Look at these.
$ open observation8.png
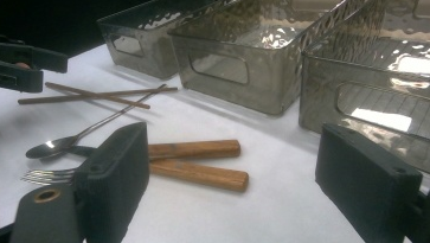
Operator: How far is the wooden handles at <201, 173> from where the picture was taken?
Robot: 21.6 cm
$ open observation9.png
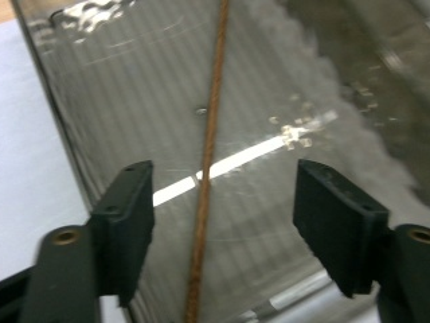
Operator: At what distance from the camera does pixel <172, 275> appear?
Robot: 17.2 cm
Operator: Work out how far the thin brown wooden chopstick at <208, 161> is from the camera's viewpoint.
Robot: 19.6 cm
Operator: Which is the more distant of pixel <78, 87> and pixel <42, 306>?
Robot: Pixel <78, 87>
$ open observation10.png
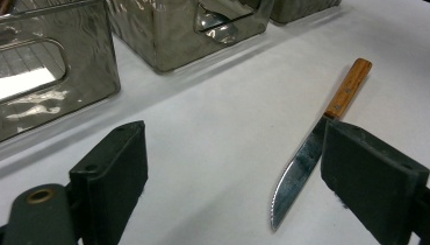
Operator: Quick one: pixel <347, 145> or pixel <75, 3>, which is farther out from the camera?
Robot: Pixel <75, 3>
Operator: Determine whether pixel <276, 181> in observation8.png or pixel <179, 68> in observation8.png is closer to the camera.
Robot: Pixel <276, 181> in observation8.png
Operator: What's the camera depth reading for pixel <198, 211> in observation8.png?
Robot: 20.0 cm
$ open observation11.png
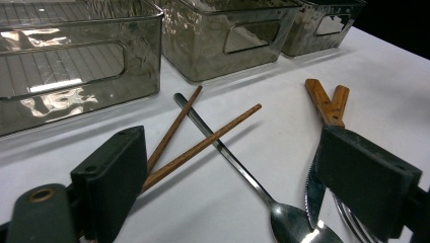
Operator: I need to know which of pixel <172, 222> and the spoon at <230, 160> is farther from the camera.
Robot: The spoon at <230, 160>
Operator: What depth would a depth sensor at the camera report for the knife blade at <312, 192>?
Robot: 15.8 cm
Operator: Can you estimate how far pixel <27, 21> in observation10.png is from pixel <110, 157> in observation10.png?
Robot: 10.4 cm
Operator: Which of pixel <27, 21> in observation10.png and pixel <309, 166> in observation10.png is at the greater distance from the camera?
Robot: Pixel <309, 166> in observation10.png
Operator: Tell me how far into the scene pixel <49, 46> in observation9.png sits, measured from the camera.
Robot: 21.6 cm
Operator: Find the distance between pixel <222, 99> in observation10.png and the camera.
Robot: 20.8 cm
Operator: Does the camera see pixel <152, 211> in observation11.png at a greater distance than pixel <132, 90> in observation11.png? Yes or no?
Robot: No
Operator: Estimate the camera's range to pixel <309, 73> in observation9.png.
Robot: 22.6 cm
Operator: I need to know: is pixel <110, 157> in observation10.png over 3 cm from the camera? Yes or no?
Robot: Yes
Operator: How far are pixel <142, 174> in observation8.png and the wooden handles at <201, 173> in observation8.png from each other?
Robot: 12.6 cm
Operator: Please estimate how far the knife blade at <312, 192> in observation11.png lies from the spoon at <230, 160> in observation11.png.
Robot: 6.4 cm
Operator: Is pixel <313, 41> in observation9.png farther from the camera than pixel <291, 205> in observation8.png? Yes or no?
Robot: Yes
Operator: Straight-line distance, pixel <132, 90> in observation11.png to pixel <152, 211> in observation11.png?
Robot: 10.6 cm
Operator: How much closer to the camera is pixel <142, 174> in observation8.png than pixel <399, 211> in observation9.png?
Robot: 10.5 cm
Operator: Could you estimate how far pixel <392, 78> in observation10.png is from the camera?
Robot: 26.2 cm
